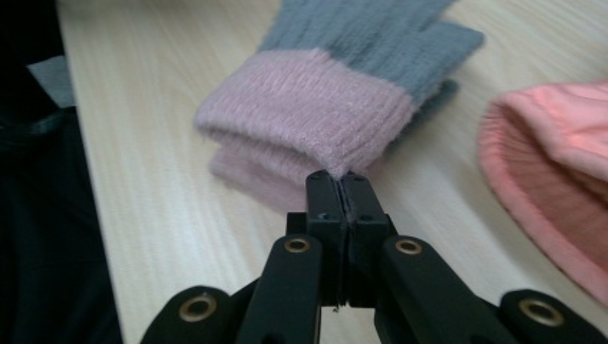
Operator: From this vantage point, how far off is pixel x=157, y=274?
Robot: Around 157 mm.
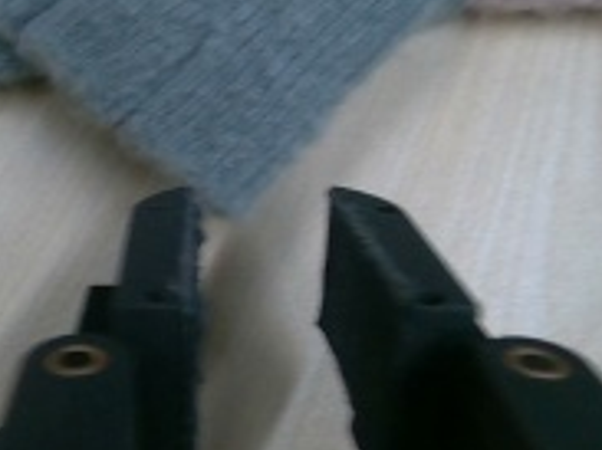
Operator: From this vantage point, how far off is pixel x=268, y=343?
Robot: Around 121 mm.
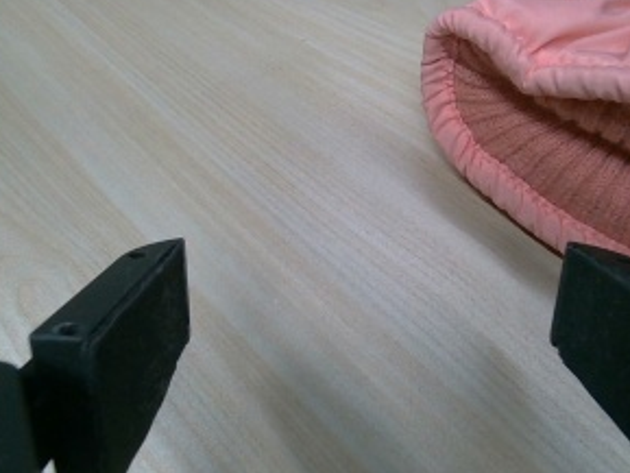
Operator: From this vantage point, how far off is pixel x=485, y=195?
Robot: Around 133 mm.
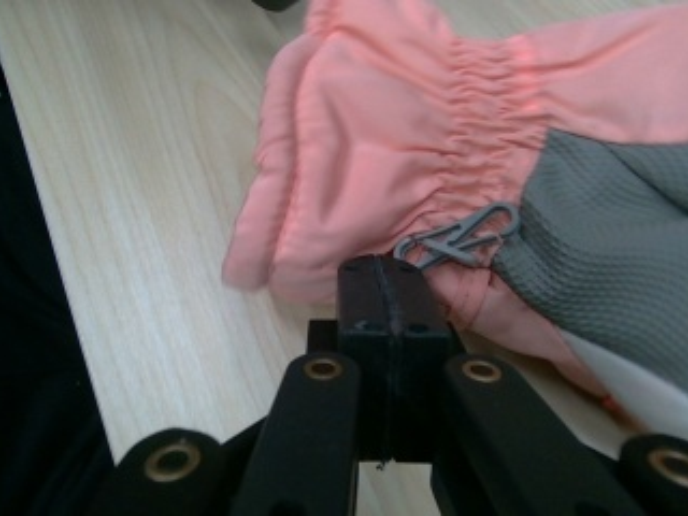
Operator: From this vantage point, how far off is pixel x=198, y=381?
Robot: Around 132 mm.
